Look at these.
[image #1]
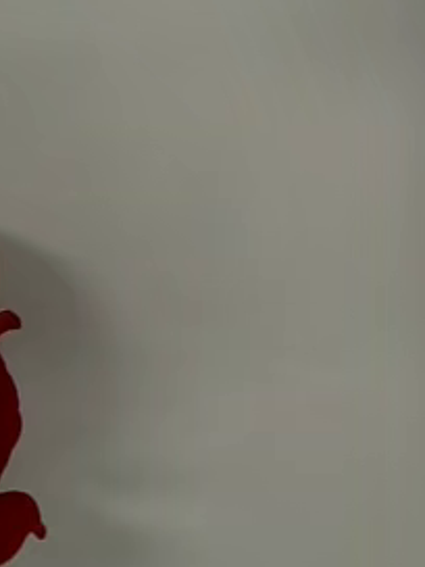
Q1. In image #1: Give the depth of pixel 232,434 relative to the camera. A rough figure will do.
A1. 0.18 m

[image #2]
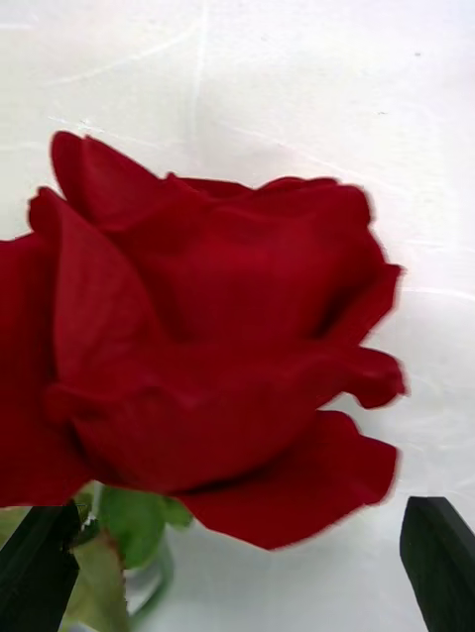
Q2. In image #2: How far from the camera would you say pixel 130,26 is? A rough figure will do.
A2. 0.10 m

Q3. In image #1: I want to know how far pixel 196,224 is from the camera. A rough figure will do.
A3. 0.17 m

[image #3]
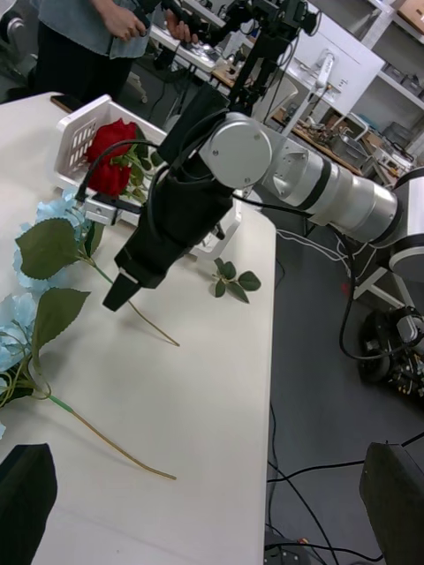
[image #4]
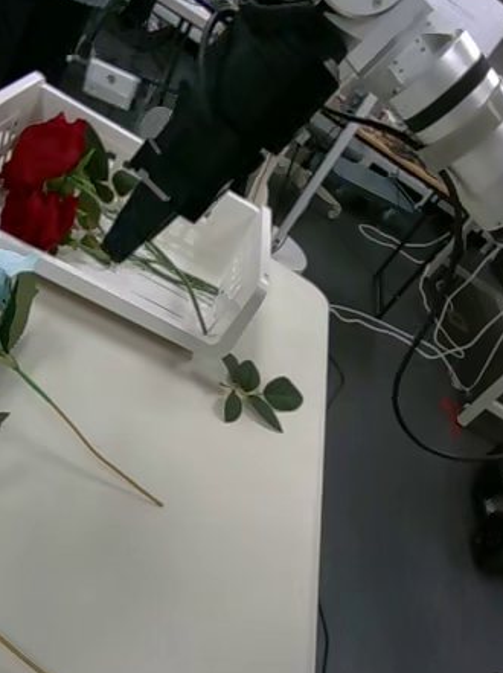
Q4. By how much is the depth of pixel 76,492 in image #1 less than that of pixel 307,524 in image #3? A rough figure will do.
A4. 1.10 m

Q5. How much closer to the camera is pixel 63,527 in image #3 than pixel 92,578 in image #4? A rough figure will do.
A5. 0.11 m

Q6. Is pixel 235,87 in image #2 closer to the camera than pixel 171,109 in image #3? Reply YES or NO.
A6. YES

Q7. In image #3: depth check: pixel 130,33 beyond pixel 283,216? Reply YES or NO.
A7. NO

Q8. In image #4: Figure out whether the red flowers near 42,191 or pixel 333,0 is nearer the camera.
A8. pixel 333,0

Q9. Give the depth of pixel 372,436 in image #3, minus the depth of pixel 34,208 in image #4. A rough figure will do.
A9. 1.15 m

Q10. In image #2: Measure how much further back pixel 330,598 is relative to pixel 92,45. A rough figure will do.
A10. 0.03 m

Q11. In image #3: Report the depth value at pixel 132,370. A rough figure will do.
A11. 0.47 m

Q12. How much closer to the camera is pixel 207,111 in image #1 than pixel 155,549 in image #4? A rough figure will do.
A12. 0.31 m

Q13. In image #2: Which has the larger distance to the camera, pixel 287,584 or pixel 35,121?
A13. pixel 287,584

